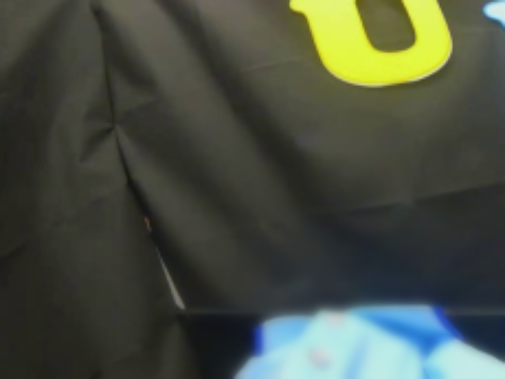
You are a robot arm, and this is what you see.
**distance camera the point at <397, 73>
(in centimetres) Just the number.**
67.2

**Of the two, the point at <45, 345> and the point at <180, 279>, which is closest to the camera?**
point at <45, 345>

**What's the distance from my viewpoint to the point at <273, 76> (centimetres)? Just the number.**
74.6

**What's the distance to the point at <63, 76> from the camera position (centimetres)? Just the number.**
73.1

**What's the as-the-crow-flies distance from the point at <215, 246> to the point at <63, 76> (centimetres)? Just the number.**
61.9

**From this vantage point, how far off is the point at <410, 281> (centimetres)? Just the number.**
75.0

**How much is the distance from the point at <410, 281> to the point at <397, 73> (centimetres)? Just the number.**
54.5

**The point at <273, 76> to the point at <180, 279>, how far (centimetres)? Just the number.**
58.5

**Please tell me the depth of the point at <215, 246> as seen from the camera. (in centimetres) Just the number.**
82.6

